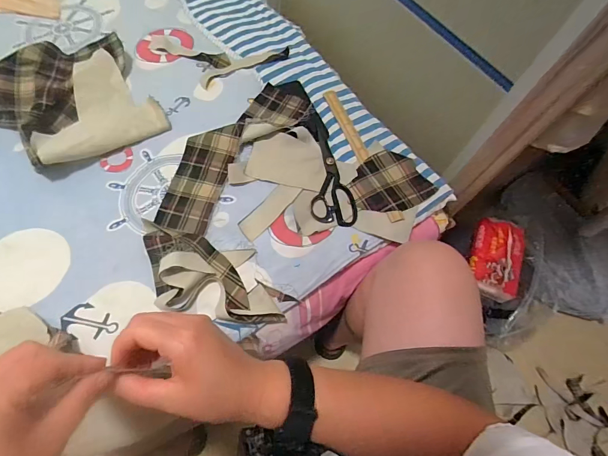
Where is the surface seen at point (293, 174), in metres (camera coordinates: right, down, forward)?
(-0.023, -0.102, 0.668)

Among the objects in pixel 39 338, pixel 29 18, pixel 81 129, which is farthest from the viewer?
pixel 29 18

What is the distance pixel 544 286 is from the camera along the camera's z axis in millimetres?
904

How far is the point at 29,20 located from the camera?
2.617 ft

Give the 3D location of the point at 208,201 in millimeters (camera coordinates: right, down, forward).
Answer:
(-177, -49, 623)

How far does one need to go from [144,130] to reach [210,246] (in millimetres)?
290

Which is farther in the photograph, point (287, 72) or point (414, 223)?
point (287, 72)

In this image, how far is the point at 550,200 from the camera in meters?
1.082

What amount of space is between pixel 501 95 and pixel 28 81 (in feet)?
2.968

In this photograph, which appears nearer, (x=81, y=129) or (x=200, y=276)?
(x=200, y=276)

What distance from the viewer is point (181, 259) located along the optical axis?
1.808 ft

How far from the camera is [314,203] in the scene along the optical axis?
2.156 ft

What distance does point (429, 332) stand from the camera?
1.499 ft

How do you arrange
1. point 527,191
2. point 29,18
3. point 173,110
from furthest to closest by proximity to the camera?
point 527,191
point 29,18
point 173,110

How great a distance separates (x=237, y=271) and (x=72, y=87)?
1.741ft

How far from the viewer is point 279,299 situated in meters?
0.578

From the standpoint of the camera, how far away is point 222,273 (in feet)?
1.873

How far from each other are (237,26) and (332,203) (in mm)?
553

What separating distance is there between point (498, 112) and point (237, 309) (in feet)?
1.841

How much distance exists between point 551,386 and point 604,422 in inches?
4.92

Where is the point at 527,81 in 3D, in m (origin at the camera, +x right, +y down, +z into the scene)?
(0.338, -0.224, 0.564)

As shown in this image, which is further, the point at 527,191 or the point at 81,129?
the point at 527,191

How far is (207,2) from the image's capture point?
908 mm
